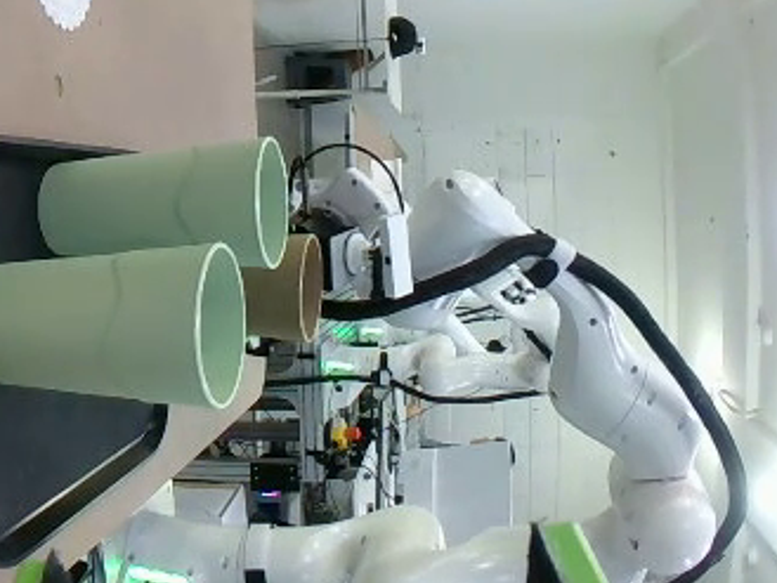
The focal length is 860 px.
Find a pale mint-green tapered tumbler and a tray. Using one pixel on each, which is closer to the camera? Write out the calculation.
Pale mint-green tapered tumbler: at (147, 322), depth ~ 40.7 cm
Tray: at (27, 452), depth ~ 53.3 cm
Comparison: 40.7 < 53.3
Answer: pale mint-green tapered tumbler
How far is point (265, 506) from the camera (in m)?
2.69
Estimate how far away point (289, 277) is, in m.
0.66
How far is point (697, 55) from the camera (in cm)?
442.6
